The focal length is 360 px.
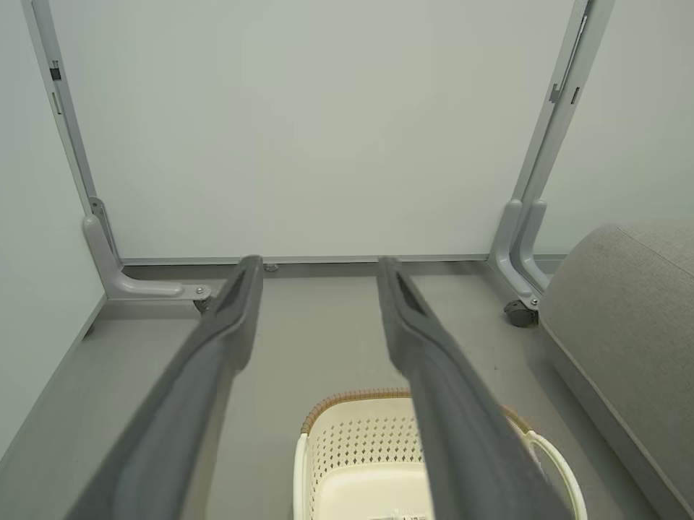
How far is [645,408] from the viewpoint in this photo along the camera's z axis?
1.618ft

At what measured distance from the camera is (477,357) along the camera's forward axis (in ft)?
2.48

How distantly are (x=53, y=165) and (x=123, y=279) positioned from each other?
0.851 ft

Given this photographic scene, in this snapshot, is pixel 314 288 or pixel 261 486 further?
pixel 314 288

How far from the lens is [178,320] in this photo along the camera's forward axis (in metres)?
0.75

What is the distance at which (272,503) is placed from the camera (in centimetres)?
49.0

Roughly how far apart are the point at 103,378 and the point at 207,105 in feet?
1.80

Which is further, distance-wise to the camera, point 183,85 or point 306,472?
point 183,85

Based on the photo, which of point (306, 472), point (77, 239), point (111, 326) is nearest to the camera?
point (306, 472)

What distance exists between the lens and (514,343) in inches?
31.45

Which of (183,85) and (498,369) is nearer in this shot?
(183,85)

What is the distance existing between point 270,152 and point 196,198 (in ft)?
0.62

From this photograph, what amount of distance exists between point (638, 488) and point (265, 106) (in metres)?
0.89

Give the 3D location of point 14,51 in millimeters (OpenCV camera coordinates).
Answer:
(-437, -276, 394)

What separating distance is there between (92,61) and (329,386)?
724mm

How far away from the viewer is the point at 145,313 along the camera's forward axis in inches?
29.61

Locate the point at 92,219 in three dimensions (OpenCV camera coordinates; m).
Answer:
(-0.460, -0.074, 0.589)

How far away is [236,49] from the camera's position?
1.957 ft

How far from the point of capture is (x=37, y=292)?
467mm

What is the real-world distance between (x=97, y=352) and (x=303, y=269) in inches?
20.11

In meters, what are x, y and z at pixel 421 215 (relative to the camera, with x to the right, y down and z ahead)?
(0.176, -0.106, 0.859)

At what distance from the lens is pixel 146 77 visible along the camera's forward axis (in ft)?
1.93

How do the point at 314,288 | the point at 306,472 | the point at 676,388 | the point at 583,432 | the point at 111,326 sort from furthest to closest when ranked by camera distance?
the point at 314,288
the point at 111,326
the point at 583,432
the point at 676,388
the point at 306,472
